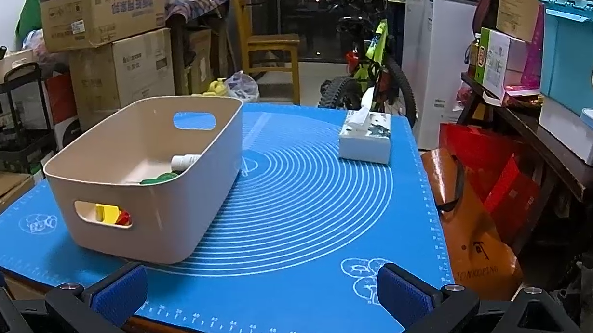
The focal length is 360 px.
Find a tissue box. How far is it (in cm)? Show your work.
Pixel: (367, 142)
Endpoints: (339, 133), (390, 139)
Apparent size = sqrt((390 - 339)^2 + (139 - 133)^2) = 51 px
Real size ≈ 9.0 cm
Distance from the camera = focal length * real size / apparent size = 360 * 9.0 / 51 = 63.5 cm
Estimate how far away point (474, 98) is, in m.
1.235
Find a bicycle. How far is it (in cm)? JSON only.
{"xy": [372, 66], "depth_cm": 125.3}
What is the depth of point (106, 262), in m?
0.411
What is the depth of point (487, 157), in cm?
107.8
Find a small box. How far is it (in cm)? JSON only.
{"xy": [506, 53], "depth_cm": 90.9}
